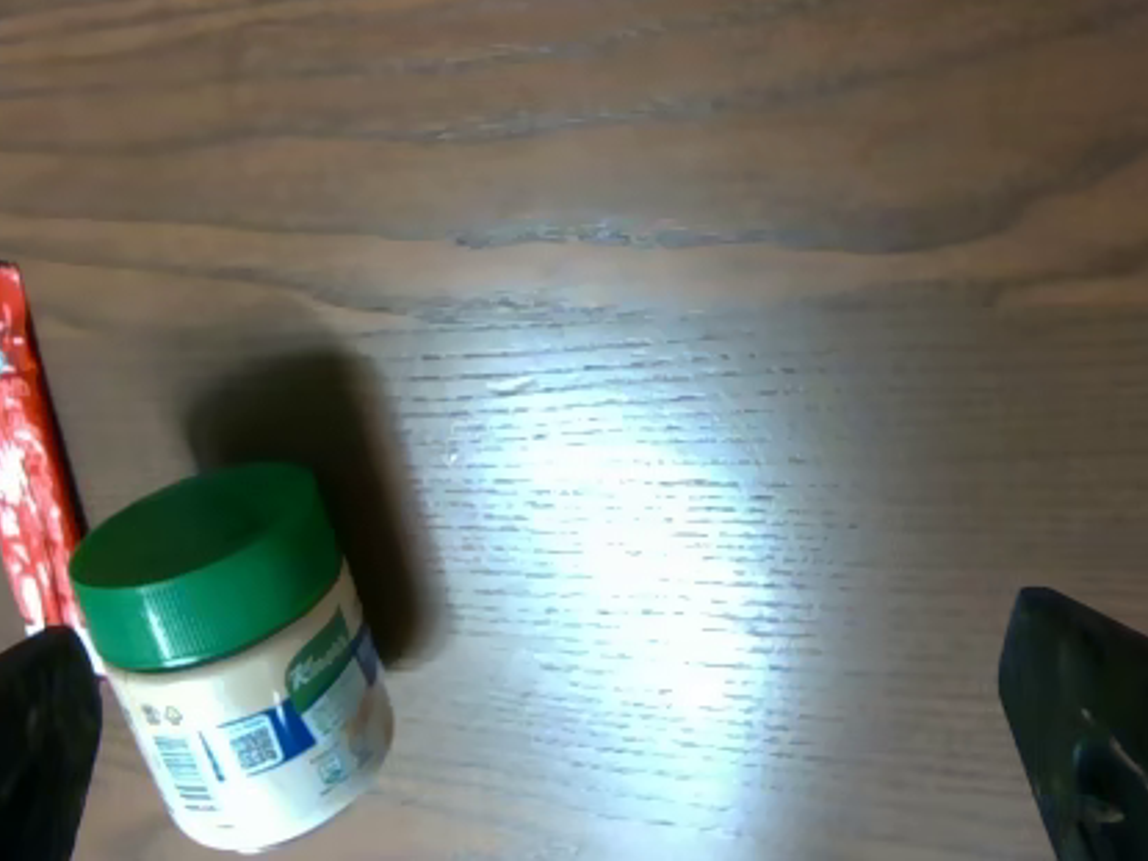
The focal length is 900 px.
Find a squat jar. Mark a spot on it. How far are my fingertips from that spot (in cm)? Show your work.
Where the fingertips would meet: at (523, 688), depth ≈ 9.5 cm
Squat jar: at (236, 654), depth ≈ 21.3 cm
Ahead = object depth - fingertip depth = 21.3 - 9.5 = 11.8 cm
Right of the fingertips ≈ -6.9 cm
Down from the fingertips ≈ 3.6 cm
Straight-line distance = √(ahead² + right² + down²) = √(11.8² + (-6.9)² + 3.6²) = 14.1 cm
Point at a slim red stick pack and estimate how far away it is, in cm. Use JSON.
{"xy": [4, 433], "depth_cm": 28.0}
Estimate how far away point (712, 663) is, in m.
0.250
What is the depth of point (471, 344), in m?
0.234
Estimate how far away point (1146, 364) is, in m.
0.193
